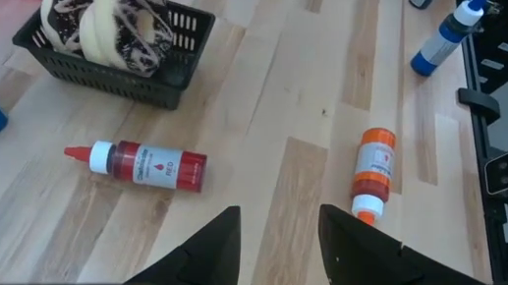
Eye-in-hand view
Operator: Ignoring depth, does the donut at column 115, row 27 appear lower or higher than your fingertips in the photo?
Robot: Higher.
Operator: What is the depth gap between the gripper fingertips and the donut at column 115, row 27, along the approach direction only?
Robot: 21.1 cm.
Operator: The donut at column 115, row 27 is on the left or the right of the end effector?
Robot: Left.
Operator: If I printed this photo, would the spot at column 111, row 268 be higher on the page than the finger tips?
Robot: No.
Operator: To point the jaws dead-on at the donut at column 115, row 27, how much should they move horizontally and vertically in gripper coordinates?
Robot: Left by 13.6 cm, then up by 7.3 cm.
